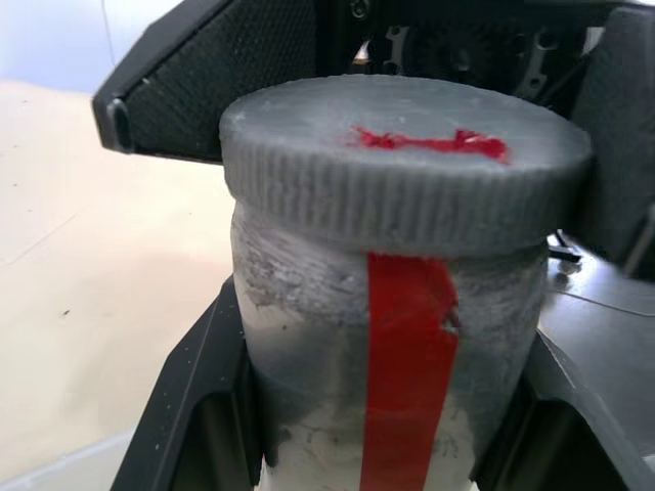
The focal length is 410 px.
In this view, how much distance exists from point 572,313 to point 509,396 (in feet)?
0.890

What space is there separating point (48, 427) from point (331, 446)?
204 mm

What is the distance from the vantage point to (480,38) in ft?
0.302

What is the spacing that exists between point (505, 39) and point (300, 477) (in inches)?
3.86

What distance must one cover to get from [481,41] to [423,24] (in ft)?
0.048

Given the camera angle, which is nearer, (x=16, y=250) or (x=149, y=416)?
(x=149, y=416)

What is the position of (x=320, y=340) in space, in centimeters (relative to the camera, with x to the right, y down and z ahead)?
(-0.1, 1.3, 5.5)

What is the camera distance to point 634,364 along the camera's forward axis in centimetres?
25.0

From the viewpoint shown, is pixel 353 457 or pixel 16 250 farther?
pixel 16 250

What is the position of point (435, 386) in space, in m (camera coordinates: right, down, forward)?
(0.015, 0.019, 0.055)

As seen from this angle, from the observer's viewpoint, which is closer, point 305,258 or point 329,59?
point 305,258

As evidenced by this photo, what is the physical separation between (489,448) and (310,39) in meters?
0.081

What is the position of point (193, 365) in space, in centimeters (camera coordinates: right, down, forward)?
(-2.0, 1.8, 6.2)

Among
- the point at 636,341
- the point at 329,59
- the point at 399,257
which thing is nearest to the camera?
the point at 399,257

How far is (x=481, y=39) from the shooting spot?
3.62 inches

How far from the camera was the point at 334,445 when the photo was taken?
6.0 cm

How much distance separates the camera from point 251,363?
6.4 centimetres

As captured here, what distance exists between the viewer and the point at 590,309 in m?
0.289

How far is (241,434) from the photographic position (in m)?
0.062

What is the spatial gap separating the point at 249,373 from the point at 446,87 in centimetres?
6.2

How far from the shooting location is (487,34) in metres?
0.091

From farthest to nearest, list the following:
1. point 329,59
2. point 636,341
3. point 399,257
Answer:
point 636,341
point 329,59
point 399,257

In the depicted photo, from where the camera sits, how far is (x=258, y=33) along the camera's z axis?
63 mm
